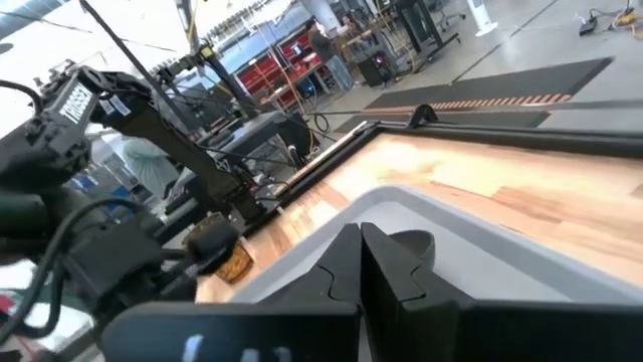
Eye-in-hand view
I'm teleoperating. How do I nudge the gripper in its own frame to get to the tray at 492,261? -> Move 151 millimetres to the right, 124 millimetres down and 169 millimetres forward.
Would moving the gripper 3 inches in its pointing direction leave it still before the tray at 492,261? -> Yes
